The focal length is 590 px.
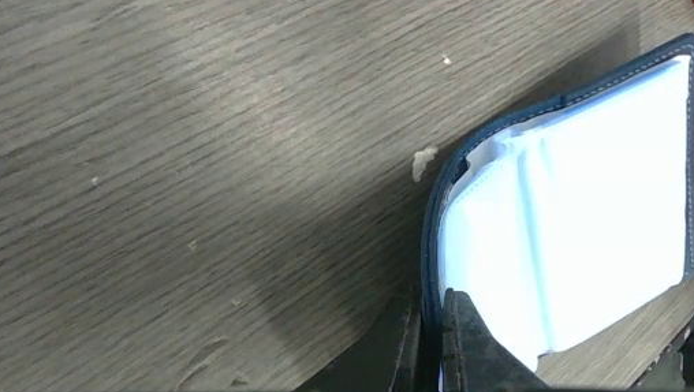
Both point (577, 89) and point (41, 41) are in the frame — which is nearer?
point (41, 41)

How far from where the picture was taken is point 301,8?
0.128 metres

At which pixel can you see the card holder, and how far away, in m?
(584, 212), 0.178 m

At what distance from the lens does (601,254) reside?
7.41 inches

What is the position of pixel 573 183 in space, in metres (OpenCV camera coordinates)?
(0.069, -0.004, 0.173)

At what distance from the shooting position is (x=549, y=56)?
0.580 ft

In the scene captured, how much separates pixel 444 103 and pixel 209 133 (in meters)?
0.064

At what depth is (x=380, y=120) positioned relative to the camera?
0.486 feet

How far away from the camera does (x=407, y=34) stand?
14.5 centimetres

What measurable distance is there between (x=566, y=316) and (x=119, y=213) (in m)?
0.139

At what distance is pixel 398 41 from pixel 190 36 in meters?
0.050

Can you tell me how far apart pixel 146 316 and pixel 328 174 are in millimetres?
50

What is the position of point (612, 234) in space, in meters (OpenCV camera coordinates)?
(0.090, 0.013, 0.188)

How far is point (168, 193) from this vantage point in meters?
0.124

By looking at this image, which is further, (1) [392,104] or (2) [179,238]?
(1) [392,104]

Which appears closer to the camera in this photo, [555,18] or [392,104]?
[392,104]

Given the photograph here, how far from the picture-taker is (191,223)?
129 mm

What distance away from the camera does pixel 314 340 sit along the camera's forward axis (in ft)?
0.514
